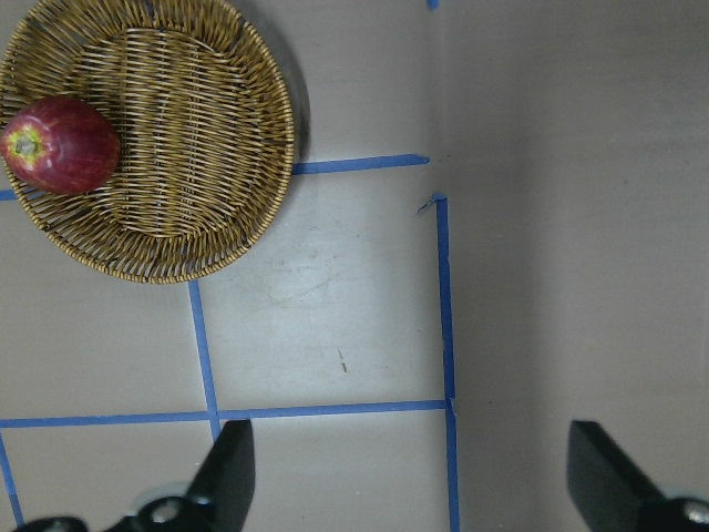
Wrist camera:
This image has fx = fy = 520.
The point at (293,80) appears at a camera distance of 18 inches.
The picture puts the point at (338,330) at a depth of 20 inches.
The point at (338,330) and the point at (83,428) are 11 inches apart.
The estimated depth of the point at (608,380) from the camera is 20 inches.
